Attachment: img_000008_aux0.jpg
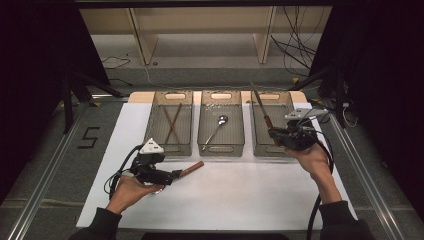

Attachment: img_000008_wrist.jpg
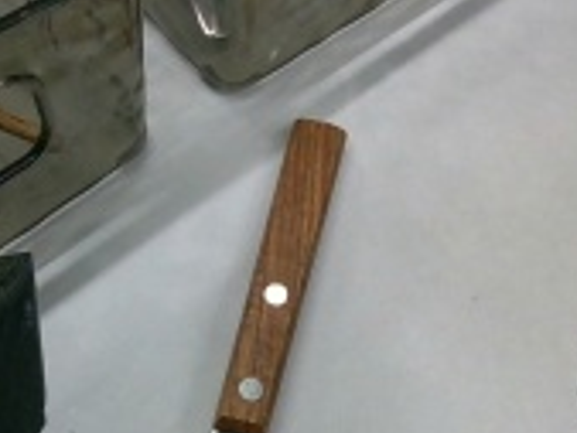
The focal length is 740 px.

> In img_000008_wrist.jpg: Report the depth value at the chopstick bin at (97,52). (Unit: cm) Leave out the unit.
17.2
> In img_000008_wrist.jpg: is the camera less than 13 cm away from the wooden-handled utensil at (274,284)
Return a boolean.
false
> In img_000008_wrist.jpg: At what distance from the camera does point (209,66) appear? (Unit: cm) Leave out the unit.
23.2
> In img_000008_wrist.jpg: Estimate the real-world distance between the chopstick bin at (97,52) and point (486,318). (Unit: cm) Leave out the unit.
12.7
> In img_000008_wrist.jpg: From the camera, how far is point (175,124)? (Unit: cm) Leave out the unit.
23.1
